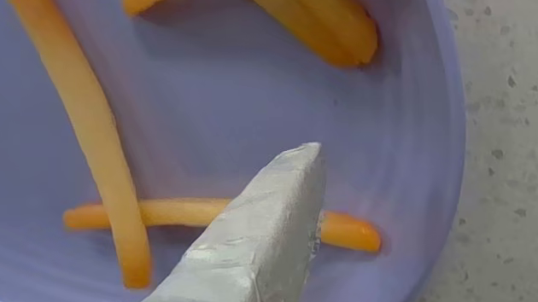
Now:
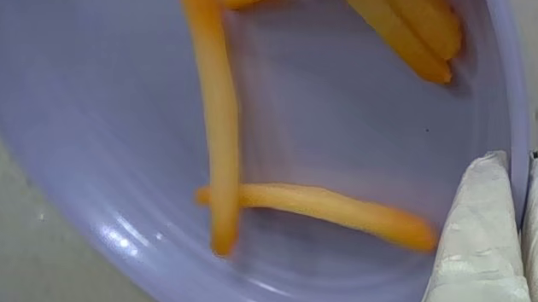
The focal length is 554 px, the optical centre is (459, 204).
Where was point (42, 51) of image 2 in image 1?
out of view
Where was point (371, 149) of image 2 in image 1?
hidden
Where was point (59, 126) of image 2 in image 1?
out of view
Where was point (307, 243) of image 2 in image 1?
out of view
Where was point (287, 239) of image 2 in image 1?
out of view
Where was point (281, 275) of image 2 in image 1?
out of view
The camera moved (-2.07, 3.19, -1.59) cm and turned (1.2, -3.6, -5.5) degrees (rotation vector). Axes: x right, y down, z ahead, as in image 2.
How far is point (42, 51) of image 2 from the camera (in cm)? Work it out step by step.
In image 1: out of view, so can't triangulate
Estimated depth ≈ 19.4 cm
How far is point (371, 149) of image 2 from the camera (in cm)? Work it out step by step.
In image 1: hidden, so can't triangulate
Estimated depth ≈ 18.5 cm
